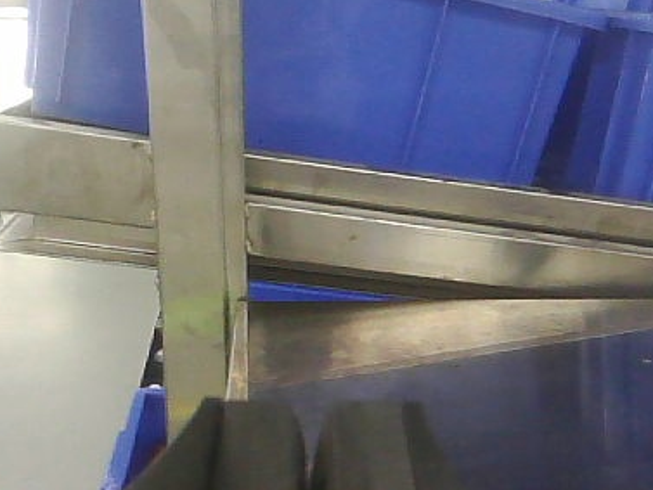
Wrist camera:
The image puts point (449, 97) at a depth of 28.5 inches.
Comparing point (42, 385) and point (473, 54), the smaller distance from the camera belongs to point (473, 54).
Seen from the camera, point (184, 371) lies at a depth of 24.3 inches.
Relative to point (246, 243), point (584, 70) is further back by 6.3 inches.
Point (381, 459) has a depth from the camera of 3.8 inches.
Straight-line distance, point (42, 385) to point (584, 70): 63.7 inches.
